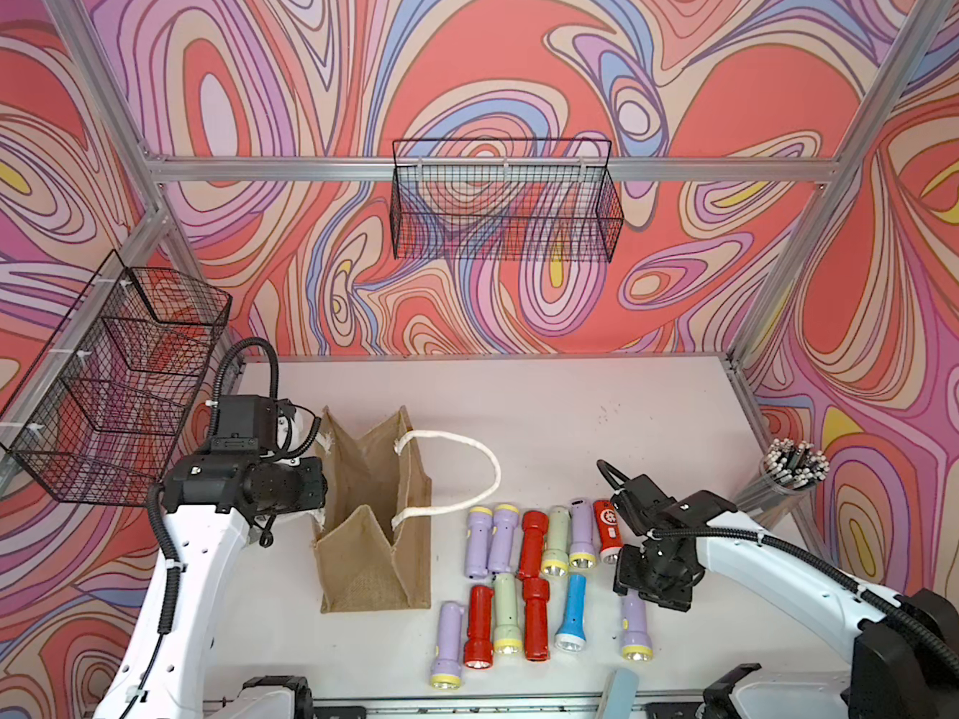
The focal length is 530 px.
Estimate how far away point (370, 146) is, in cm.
90.8
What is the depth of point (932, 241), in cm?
74.5
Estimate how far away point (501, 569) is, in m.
0.880
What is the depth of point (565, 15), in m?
0.769
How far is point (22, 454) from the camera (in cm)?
62.1
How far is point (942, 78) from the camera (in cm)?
73.4
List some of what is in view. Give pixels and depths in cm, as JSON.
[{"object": "red flashlight top row", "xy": [536, 524], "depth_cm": 92.5}, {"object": "red flashlight", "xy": [478, 655], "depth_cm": 79.6}, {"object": "grey blue bar", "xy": [616, 704], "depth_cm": 73.2}, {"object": "green flashlight bottom row", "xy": [506, 592], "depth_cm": 85.1}, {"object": "cup of pens", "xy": [793, 463], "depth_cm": 86.4}]
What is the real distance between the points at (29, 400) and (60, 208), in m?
0.279
